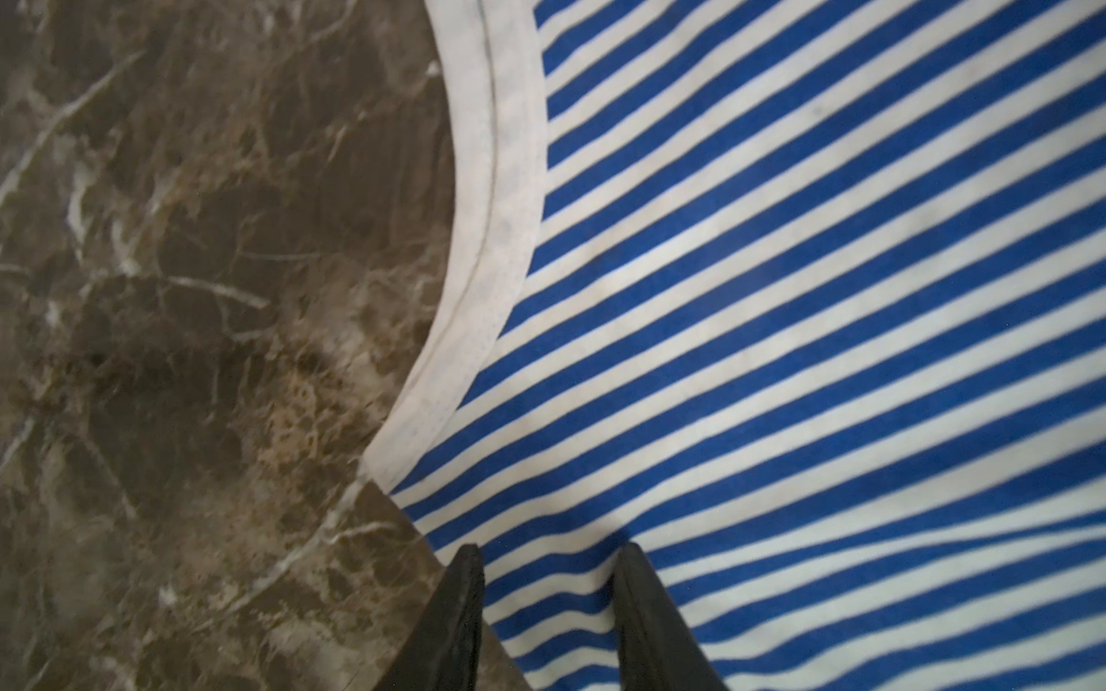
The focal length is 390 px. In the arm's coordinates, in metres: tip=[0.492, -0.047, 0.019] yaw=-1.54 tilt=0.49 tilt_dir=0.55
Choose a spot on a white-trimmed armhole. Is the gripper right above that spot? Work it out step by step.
White-trimmed armhole: at (491, 179)
Where the gripper would land: (553, 550)
Gap right in the image ≈ -0.015 m
Gap up in the image ≈ 0.089 m
Image right, in the arm's axes = (cos(yaw), sin(yaw)) = (cos(-1.54), sin(-1.54)) = (0.031, -1.000)
Image up, in the arm's axes = (-sin(yaw), cos(yaw)) = (1.000, 0.031)
Move = gap right * image right + gap up * image up = -0.015 * (0.031, -1.000) + 0.089 * (1.000, 0.031) = (0.089, 0.018) m
Goal = tip + move = (0.492, -0.047) + (0.089, 0.018) = (0.581, -0.029) m
Length of the move = sqrt(0.089^2 + 0.018^2) = 0.091 m
Lined up (within 0.02 m)? 0.091 >= 0.02, so no
